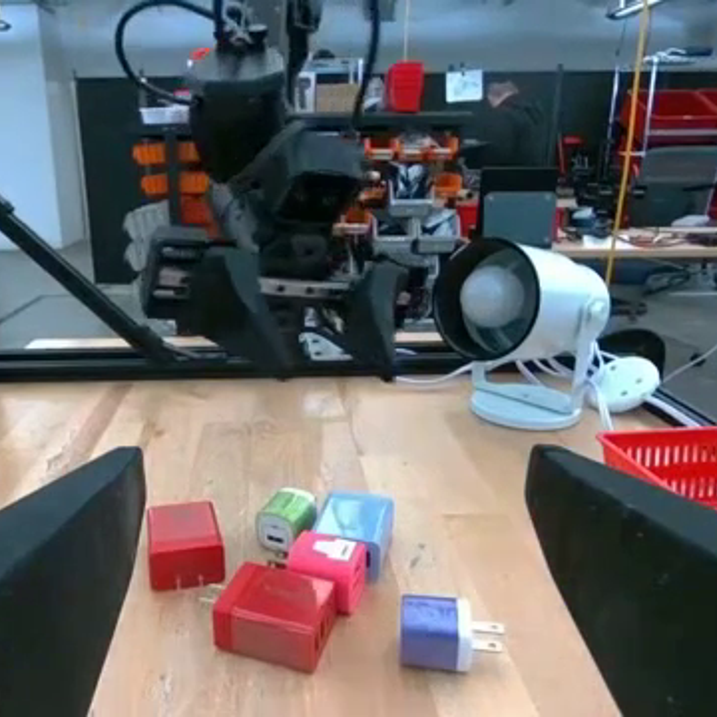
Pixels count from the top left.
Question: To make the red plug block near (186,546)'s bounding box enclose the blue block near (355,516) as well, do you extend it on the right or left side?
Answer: right

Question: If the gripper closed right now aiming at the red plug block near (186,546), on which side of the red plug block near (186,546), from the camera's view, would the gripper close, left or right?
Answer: right

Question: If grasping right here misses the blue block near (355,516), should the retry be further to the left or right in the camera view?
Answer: right

